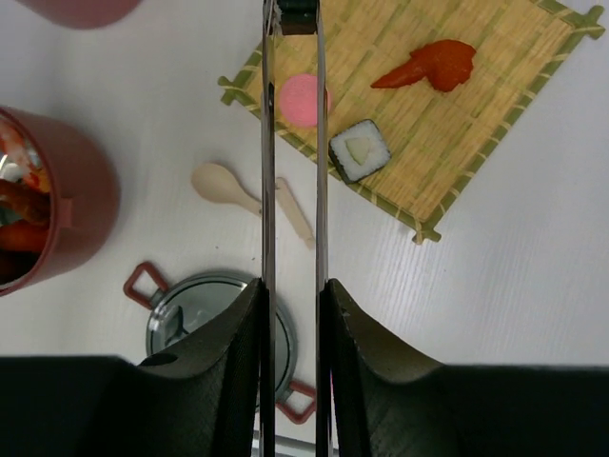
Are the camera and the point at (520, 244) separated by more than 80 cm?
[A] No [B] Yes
A

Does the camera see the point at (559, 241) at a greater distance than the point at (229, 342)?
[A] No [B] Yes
B

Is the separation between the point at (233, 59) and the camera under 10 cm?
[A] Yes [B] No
B

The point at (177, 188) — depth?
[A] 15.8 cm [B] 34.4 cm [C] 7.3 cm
B

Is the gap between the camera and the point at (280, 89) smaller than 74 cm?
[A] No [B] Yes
B

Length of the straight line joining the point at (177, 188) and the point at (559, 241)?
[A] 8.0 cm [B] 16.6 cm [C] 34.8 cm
C

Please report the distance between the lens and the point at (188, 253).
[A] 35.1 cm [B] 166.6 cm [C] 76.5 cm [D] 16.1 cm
A

